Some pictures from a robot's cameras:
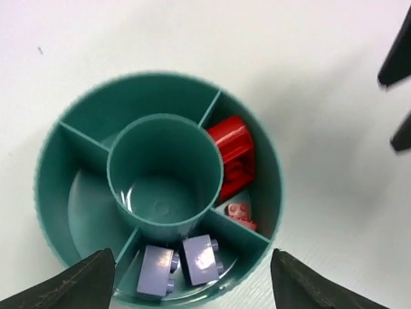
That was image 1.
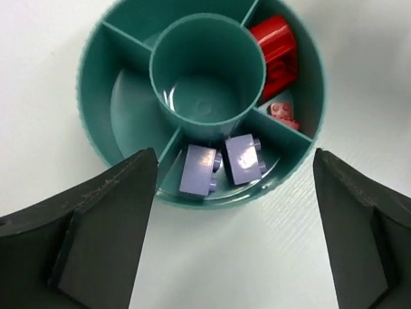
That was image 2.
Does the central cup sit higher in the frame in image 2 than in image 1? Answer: yes
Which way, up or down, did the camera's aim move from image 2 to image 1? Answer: up
